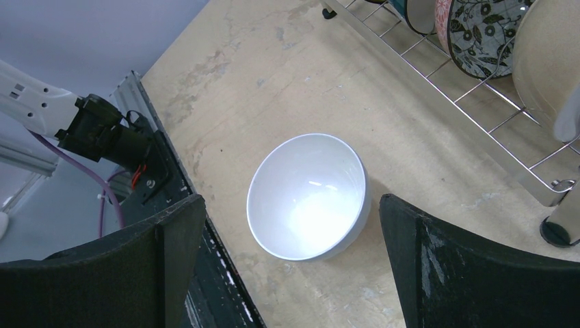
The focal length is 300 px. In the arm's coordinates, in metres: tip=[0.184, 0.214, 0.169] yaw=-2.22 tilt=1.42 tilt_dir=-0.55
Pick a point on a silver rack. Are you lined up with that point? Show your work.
Silver rack: pixel (557, 194)
Going straight down, the gripper lands at: (381, 256)
Gap right in the picture: about 0.122 m
Gap up in the picture: about 0.008 m
Picture right, in the arm's axes = (cos(yaw), sin(yaw)) = (cos(-2.22), sin(-2.22)) = (-0.605, -0.797)
Picture up, in the arm's axes = (-sin(yaw), cos(yaw)) = (0.797, -0.605)
Move = gap right * picture right + gap up * picture up = 0.122 * (-0.605, -0.797) + 0.008 * (0.797, -0.605) = (-0.067, -0.102) m
Target = tip + move = (0.184, 0.214) + (-0.067, -0.102) = (0.117, 0.112) m
Distance to move = sqrt((-0.067)^2 + (-0.102)^2) = 0.122 m
Lined up (within 0.02 m)? 0.122 >= 0.02, so no
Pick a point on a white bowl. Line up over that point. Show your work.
White bowl: pixel (308, 194)
Going straight down, the gripper lands at: (381, 256)
Gap right in the picture: about -0.064 m
Gap up in the picture: about 0.067 m
Picture right, in the arm's axes = (cos(yaw), sin(yaw)) = (cos(-2.22), sin(-2.22)) = (-0.605, -0.797)
Picture up, in the arm's axes = (-sin(yaw), cos(yaw)) = (0.797, -0.605)
Move = gap right * picture right + gap up * picture up = -0.064 * (-0.605, -0.797) + 0.067 * (0.797, -0.605) = (0.092, 0.010) m
Target = tip + move = (0.184, 0.214) + (0.092, 0.010) = (0.276, 0.224) m
Distance to move = sqrt(0.092^2 + 0.010^2) = 0.093 m
Lined up already (within 0.02 m)? 0.093 >= 0.02, so no
